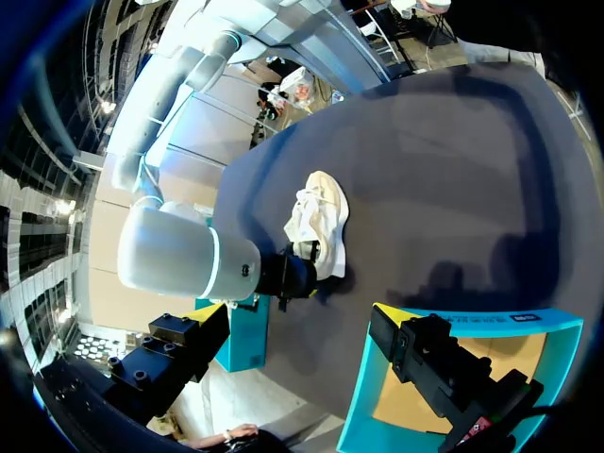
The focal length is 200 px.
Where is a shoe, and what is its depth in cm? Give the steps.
Position in the image: (319, 212)
Opposite edges: (287, 223), (343, 227)
Size in the image = √((343 − 287)² + (227 − 223)²) = 56 px
Real size ≈ 13.1 cm
Distance from the camera = focal length × real size ÷ size in the image = 200 × 13.1 ÷ 56 = 46.8 cm
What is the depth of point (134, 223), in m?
0.156
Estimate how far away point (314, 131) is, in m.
0.644
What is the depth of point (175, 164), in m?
1.884
